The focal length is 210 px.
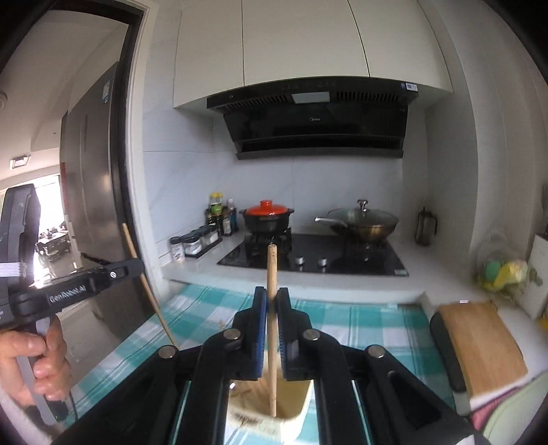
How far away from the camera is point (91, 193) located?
81.4cm

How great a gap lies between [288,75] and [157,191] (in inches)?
28.47

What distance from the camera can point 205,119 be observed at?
1070 millimetres

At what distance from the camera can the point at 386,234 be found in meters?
0.75

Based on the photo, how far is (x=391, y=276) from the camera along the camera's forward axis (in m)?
0.65

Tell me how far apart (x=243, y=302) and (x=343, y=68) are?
932 mm

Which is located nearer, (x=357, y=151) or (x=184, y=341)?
(x=184, y=341)

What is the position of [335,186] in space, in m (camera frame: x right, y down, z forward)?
(0.354, -0.272, 1.085)

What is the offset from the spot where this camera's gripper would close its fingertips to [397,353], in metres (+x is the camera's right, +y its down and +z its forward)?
(0.319, 0.257, 0.268)

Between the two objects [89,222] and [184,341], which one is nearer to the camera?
[184,341]

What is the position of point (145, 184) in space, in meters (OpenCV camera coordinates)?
(-0.504, -0.211, 0.727)

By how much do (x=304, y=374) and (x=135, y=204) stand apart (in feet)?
2.78

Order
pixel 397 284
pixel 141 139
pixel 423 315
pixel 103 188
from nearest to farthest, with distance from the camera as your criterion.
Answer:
pixel 423 315 < pixel 397 284 < pixel 141 139 < pixel 103 188

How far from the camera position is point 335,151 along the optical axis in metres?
0.95

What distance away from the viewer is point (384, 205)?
102.4cm

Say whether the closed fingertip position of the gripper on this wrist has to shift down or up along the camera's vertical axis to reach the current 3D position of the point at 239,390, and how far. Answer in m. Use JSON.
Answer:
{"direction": "down", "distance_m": 0.251}

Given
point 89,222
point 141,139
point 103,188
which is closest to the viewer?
point 141,139

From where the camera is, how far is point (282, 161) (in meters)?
1.13

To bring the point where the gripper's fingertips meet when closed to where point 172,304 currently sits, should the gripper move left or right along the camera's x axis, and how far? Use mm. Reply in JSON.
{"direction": "left", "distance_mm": 354}

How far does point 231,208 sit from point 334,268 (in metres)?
0.71

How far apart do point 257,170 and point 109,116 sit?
86.8 centimetres

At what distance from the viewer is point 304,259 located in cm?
85.2

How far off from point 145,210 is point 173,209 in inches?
7.01

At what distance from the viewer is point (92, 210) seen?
85.2 centimetres

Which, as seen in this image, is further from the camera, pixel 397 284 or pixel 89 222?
pixel 89 222

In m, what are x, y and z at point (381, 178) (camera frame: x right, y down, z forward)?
(0.602, -0.311, 0.991)

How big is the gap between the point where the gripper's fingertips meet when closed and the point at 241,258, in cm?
77.5
